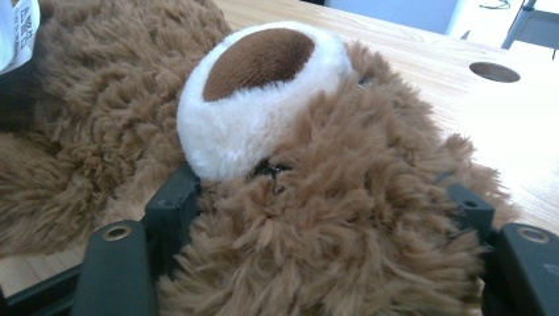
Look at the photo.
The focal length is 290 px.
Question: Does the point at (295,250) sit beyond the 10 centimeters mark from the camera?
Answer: no

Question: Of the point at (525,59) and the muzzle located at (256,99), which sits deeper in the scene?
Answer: point at (525,59)

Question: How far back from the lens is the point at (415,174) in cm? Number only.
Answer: 7

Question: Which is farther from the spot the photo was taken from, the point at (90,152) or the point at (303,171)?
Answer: point at (90,152)

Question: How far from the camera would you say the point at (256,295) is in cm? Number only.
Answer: 6

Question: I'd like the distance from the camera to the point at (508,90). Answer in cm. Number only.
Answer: 29

